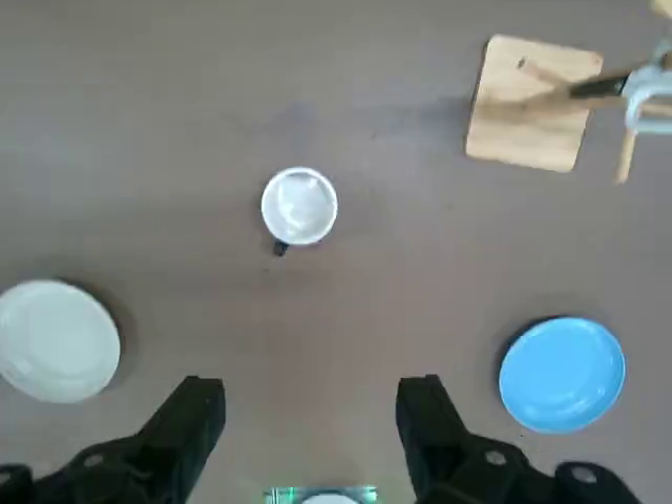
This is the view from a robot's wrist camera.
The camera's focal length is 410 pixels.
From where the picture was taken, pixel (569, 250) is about 614 millimeters away.
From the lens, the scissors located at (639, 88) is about 342 millimeters away.
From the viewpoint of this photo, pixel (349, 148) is 580 millimeters away.
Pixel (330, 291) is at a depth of 626 millimeters.
